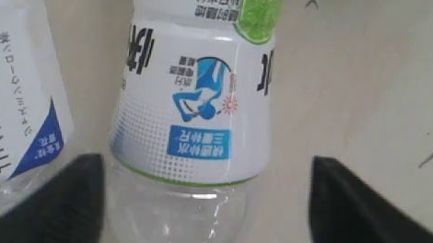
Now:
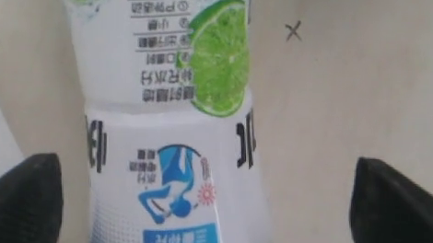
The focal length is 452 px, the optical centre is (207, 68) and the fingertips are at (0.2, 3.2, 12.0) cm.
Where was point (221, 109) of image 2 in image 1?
[255, 38]
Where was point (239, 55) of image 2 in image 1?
out of view
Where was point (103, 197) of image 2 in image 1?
[138, 95]
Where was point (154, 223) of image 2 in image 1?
[182, 120]
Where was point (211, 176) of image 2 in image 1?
[236, 90]
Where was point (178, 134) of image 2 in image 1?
[217, 49]
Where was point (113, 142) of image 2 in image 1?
[159, 47]
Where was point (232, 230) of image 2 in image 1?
[242, 141]
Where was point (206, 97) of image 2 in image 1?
[246, 23]
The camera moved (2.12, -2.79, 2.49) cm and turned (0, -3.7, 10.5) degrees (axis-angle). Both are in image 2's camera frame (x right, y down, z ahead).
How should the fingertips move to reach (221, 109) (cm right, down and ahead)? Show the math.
Match in image 1: (255, 38)
Lens distortion: small
Without the rotation = (255, 38) rotated by (0, 3.7, -10.5) degrees = (278, 27)
Parallax in y = 27 − 109 = -82 px
Pixels from centre = 27 − 68 = -41 px
Depth = (focal length × move down − pixels from centre × move ahead) ÷ parallax = (452 × (-2.79) − (-41) × 2.49) ÷ (-82) = (-1261.08 − (-102.09)) ÷ (-82) = -1158.99 ÷ (-82) = 14.1 cm
Right of the camera = (x − centre x) × depth ÷ focal length = (221 − 207) × 14.1 ÷ 452 = 0.4 cm
Down from the camera = (y − centre y) × depth ÷ focal length = (109 − 68) × 14.1 ÷ 452 = 1.3 cm
From the fingertips = (right, down, depth) − fingertips = (0.4, 1.3, 14.1) − (0.2, 3.2, 12.0) = (0.2, -1.9, 2.1) cm
Between the fingers? no
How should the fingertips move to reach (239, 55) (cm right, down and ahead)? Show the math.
Match in image 1: out of view, so can't triangulate
Depth by eye ≈ 14.3 cm
Right of the camera = (x − centre x) × depth ÷ focal length = (239 − 207) × 14.3 ÷ 452 = 1.0 cm
Down from the camera = (y − centre y) × depth ÷ focal length = (55 − 68) × 14.3 ÷ 452 = -0.4 cm
From the fingertips = (right, down, depth) − fingertips = (1.0, -0.4, 14.3) − (0.2, 3.2, 12.0) = (0.8, -3.6, 2.3) cm
Between the fingers? no
